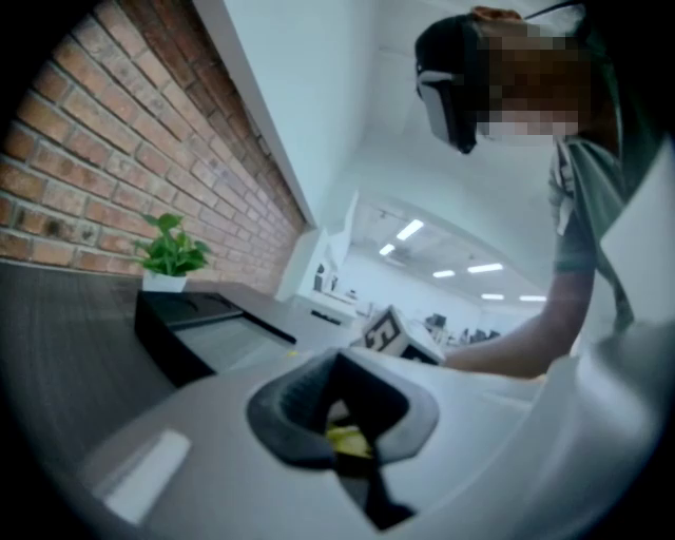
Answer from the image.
Prompt: Depth of pixel x=429, y=294 minus depth of pixel x=196, y=300?
A: 2.71 m B: 1.41 m C: 5.18 m D: 9.93 m
Response: C

Prompt: Pick the nearer of pixel x=439, y=296 and pixel x=456, y=244.
A: pixel x=439, y=296 B: pixel x=456, y=244
Response: B

Prompt: Which lies at a shorter distance from the camera: pixel x=456, y=195 or pixel x=272, y=165?
A: pixel x=456, y=195 B: pixel x=272, y=165
Response: B

Prompt: is pixel x=349, y=129 closer than 0.8 m to the camera
A: Yes B: No
Response: B

Prompt: Based on this photo, what's the distance between pixel x=349, y=129 and pixel x=196, y=300?
A: 0.75 m B: 1.66 m C: 3.65 m D: 8.03 m
Response: B

